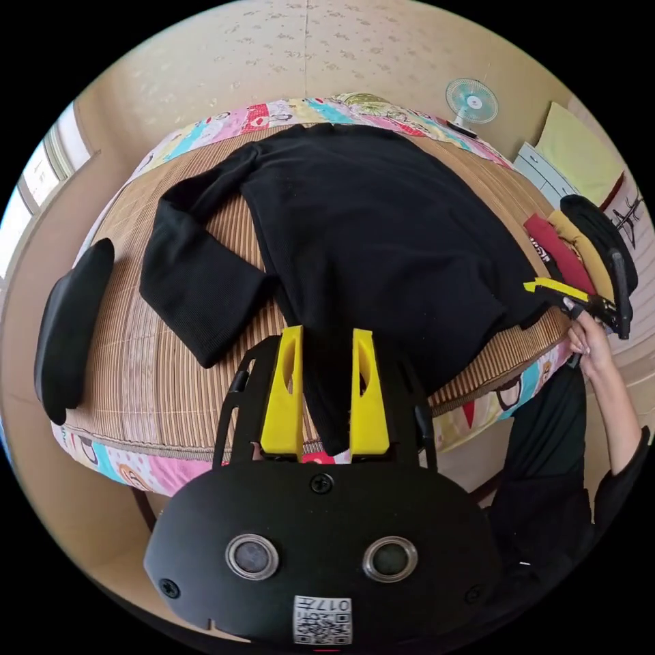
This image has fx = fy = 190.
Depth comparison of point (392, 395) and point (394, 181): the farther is point (394, 181).
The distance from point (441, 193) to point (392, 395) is 358 mm.
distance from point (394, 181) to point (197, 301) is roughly 338 mm
